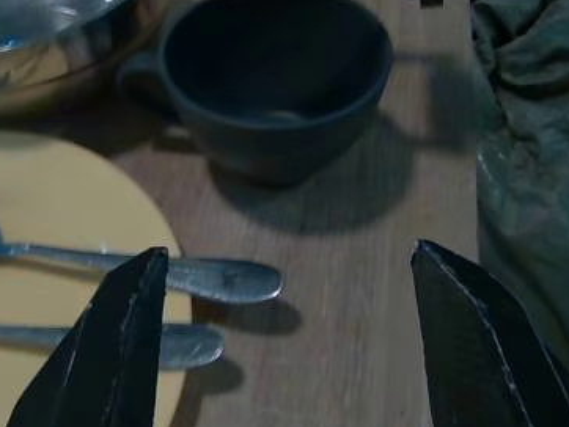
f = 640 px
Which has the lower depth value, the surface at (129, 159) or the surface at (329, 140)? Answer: The surface at (329, 140)
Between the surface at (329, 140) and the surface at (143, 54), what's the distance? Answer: Around 10.2 centimetres
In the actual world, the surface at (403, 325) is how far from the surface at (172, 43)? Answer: Around 15.9 centimetres
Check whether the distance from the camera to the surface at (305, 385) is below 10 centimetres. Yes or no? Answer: No
